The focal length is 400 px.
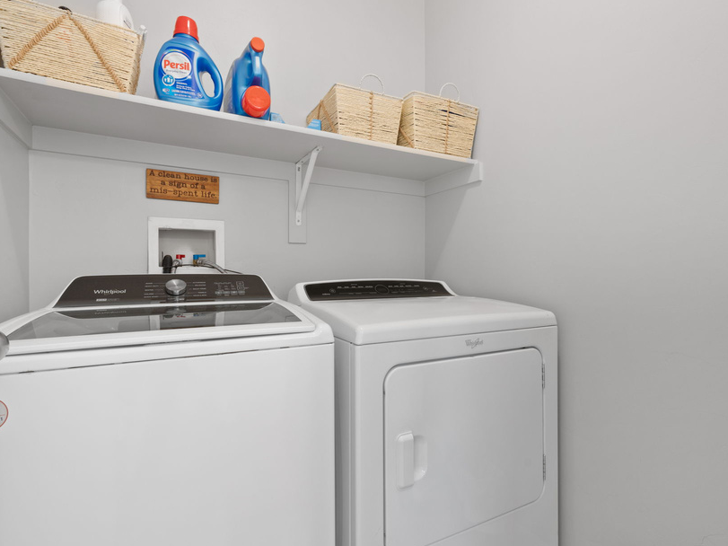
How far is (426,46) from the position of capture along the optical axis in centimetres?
220

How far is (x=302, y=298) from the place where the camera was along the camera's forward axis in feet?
4.77

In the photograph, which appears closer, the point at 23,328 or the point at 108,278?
the point at 23,328

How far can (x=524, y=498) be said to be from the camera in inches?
50.2

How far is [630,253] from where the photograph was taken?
119 cm

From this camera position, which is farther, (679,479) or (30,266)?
(30,266)

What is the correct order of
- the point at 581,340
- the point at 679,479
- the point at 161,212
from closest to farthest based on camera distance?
the point at 679,479 → the point at 581,340 → the point at 161,212

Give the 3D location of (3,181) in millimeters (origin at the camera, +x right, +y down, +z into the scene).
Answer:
(-996, -253, 1185)

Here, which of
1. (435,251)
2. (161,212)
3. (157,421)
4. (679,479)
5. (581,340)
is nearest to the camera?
(157,421)

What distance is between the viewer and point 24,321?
103cm

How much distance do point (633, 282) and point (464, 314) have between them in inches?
21.3

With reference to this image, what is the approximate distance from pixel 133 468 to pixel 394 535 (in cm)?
67

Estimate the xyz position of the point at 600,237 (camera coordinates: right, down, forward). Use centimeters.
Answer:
(79, -12, 128)

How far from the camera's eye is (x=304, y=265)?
1.88m

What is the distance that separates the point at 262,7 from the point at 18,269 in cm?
141

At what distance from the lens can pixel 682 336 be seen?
1063mm

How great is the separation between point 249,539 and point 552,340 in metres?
1.08

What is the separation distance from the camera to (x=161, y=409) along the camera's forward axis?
0.83 m

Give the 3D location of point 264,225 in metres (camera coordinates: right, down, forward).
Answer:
(-0.43, -0.21, 1.79)

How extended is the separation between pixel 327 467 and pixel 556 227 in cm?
112

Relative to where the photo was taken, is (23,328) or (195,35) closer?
(23,328)

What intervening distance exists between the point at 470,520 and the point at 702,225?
107cm

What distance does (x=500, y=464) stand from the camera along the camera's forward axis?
122 centimetres
